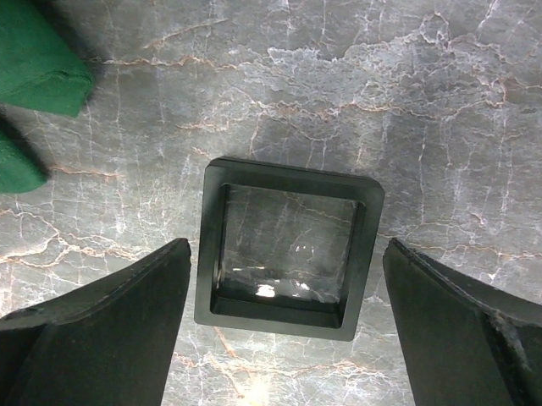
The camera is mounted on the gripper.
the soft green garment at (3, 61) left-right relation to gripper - left
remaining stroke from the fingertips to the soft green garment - 1.2 inches
